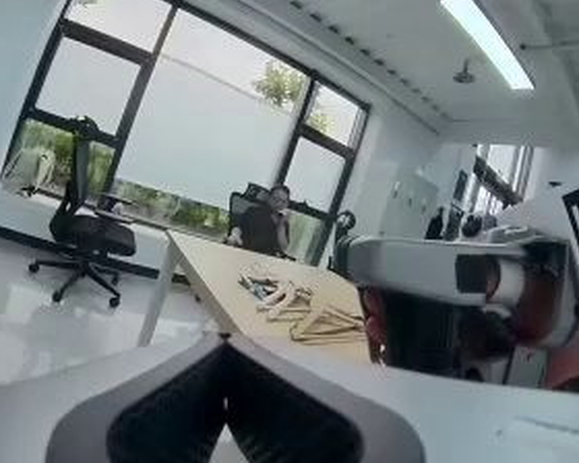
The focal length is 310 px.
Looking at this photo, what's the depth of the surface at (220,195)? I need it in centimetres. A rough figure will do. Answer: 309
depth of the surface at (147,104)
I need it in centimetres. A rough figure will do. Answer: 244
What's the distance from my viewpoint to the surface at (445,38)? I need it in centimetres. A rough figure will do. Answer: 238
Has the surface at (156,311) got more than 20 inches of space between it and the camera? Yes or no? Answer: yes
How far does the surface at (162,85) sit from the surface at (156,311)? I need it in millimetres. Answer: 2142
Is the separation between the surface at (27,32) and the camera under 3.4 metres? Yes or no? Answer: yes
